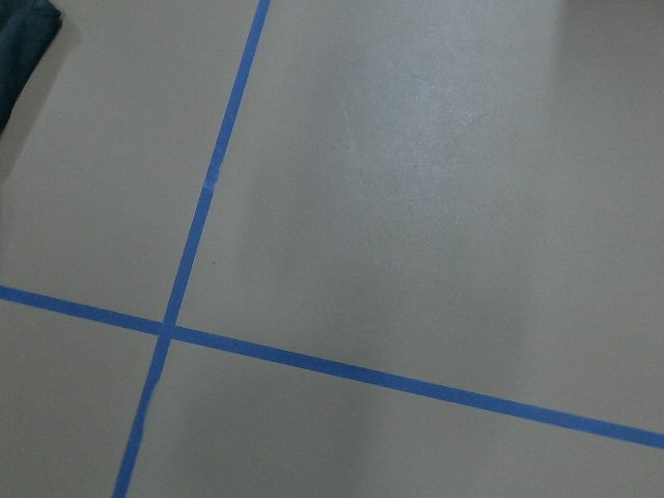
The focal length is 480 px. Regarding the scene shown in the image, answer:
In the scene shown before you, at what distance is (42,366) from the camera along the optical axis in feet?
1.170

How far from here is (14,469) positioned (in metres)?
0.342

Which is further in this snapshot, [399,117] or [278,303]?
[399,117]

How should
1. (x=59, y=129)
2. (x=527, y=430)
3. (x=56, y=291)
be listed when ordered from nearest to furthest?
(x=527, y=430) → (x=56, y=291) → (x=59, y=129)

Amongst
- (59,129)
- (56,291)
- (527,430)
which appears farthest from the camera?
(59,129)

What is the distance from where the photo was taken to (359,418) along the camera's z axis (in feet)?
1.118

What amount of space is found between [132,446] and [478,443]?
24.5 centimetres

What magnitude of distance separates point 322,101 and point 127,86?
165 mm

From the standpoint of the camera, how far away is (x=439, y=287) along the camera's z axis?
0.358 m

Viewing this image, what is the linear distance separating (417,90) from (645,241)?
0.209 metres

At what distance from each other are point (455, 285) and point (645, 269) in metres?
0.141

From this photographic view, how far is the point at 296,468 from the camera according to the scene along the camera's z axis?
335 mm

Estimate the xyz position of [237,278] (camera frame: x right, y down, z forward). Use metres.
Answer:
(-0.073, 0.024, 0.365)

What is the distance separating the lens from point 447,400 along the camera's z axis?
0.341 m

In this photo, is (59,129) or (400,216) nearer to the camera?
(400,216)

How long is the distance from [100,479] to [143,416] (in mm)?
52

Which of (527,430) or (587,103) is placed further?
(587,103)

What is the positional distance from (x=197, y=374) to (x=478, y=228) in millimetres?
236

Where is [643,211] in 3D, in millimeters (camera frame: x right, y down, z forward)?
(236, -28, 363)

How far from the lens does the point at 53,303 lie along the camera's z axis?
1.201 feet

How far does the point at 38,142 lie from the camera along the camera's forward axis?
0.396 m

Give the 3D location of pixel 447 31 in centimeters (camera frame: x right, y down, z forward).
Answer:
(9.6, -18.1, 40.1)

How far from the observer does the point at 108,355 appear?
0.356m
